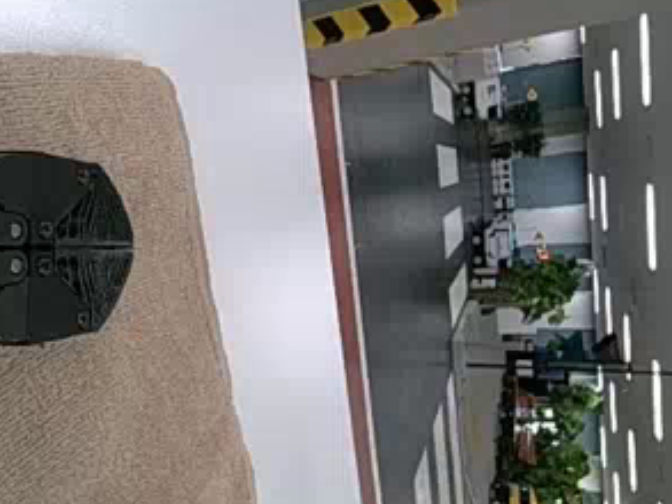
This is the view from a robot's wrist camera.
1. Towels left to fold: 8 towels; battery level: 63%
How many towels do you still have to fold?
I have 8 towels left to fold.
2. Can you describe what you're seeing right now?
I see a brown towel on a white table with my black gripper over it, and beyond the table a sideways view of a grey floor with road markings, some green plants and rows of strip lights.
3. What's the spatial distance between point 434,99 and the towel located at 99,422? Measure in centimetres. Roughly is fine. Just the number.
672
4. How much distance separates the camera from the towel located at 99,422? Measure in centimetres. Roughly is fine. Just the number.
20
5. Kindly provide the distance between point 228,477 and point 659,227. Measure in centimetres. Roughly is fine. Just the number.
815
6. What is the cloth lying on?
A white tabletop.
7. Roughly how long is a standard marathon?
A marathon is about 42.2 kilometres long.
8. Quick one: depth of point 659,227? Measure in centimetres. Roughly is fine. Just the number.
708
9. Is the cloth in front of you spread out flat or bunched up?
It is spread out flat.
